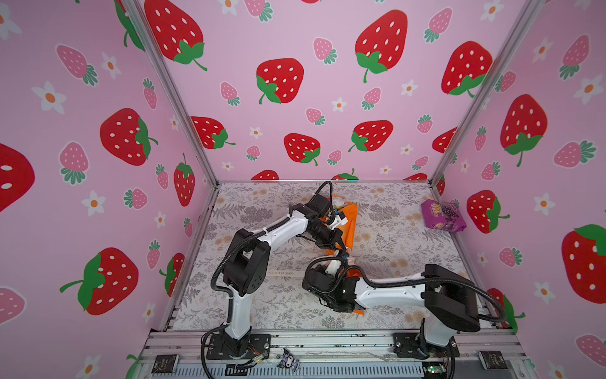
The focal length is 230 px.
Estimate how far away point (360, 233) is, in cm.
103.8
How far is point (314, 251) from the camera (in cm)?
98.1
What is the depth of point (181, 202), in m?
0.973
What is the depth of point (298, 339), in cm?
77.7
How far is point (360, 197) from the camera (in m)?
1.177
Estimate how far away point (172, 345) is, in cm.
76.9
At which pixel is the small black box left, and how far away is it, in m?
(163, 363), 0.706 m
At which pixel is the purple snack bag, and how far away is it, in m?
(442, 216), 1.021 m
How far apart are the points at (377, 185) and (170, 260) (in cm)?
101.0
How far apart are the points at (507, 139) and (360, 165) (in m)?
0.592
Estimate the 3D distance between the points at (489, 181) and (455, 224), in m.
0.228
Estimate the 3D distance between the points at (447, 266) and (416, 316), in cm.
25.8
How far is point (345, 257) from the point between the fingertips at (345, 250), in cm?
10.5
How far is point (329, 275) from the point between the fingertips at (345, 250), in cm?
14.4
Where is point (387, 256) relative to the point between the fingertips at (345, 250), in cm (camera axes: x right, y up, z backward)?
19.4, -4.9, -11.8
